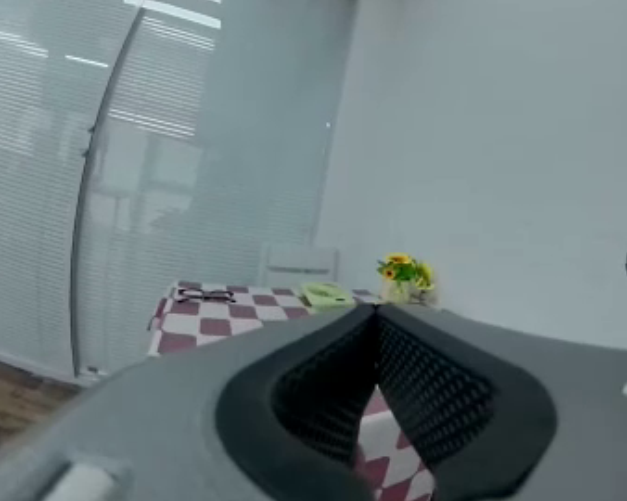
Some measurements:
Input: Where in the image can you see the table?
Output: [214, 314]
